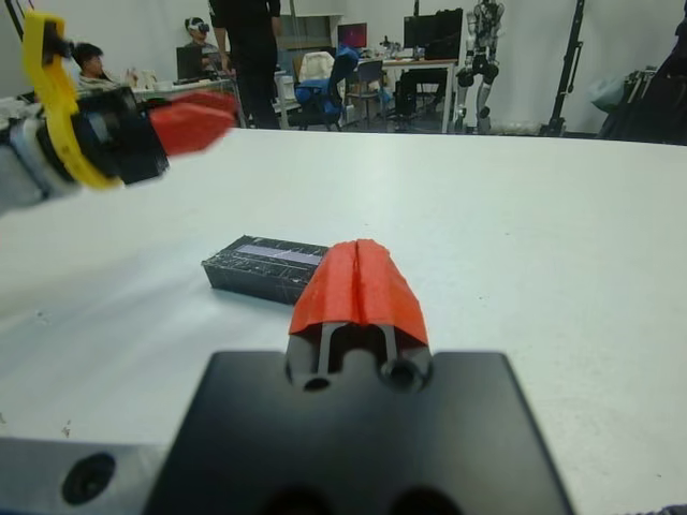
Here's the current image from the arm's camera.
1. Which is nearer to us in this shot, point <57, 349> or point <601, 207>?
Options: point <601, 207> | point <57, 349>
point <57, 349>
2. distance from camera to point <478, 45>?
Options: 91.5 inches | 21.7 inches | 56.6 inches | 35.0 inches
91.5 inches
3. Can you tell how far point <140, 361> is from the camera?
Options: 1.4 inches | 2.6 inches | 8.7 inches | 4.8 inches
8.7 inches
